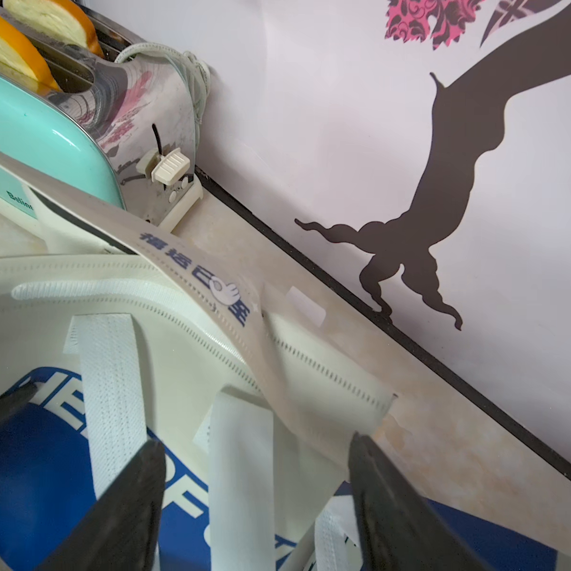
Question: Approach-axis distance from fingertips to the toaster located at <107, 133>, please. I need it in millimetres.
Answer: 242 mm.

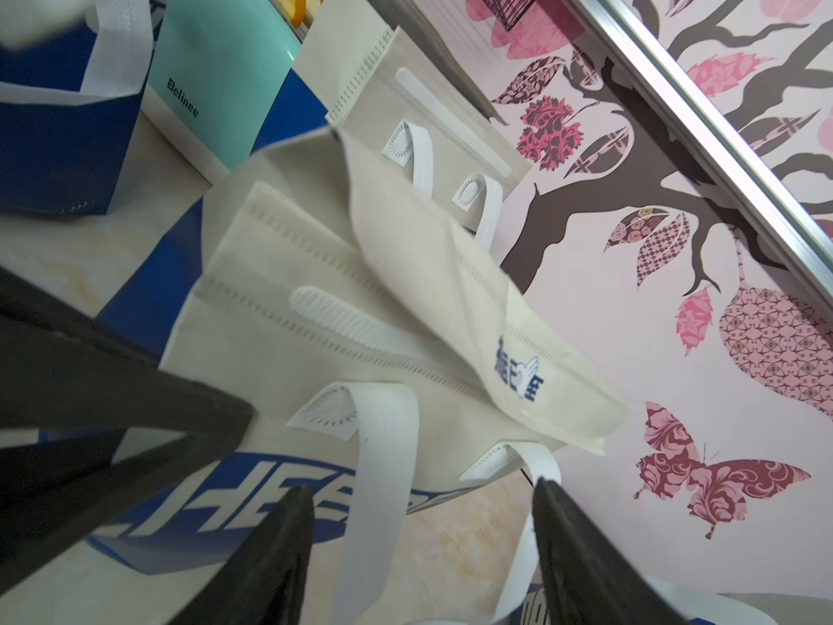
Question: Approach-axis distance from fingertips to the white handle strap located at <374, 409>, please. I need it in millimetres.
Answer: 24 mm.

